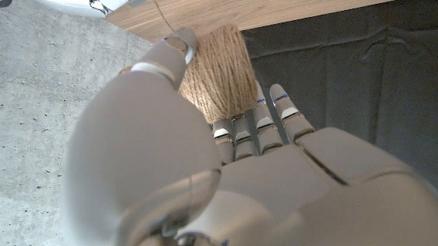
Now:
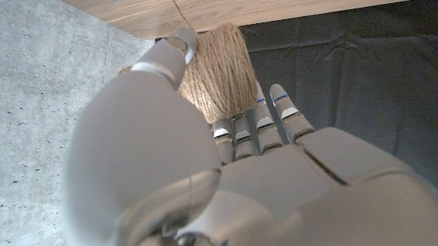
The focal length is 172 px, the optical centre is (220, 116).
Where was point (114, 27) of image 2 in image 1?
[133, 34]
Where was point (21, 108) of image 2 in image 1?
[45, 115]
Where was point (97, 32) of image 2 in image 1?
[117, 39]
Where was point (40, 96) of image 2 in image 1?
[63, 103]
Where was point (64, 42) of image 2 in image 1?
[86, 50]
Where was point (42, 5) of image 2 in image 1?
[66, 15]
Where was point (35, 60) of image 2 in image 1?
[59, 68]
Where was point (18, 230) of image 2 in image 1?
[41, 236]
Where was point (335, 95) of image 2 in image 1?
[376, 98]
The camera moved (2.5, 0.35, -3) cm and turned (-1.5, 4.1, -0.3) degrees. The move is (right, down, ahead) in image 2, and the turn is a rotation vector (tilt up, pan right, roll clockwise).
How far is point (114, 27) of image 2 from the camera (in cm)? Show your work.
In image 1: (133, 34)
Lens distortion: small, but non-square pixels can throw off triangulation
Estimated depth ≈ 76.4 cm
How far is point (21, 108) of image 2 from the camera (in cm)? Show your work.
In image 1: (45, 115)
Lens distortion: small
Without the rotation = (45, 115) rotated by (1.5, -4.1, 0.3) degrees = (18, 109)
Disparity in x = 18 − 21 = -3 px, too small to triangulate
Estimated depth ≈ 56.3 cm
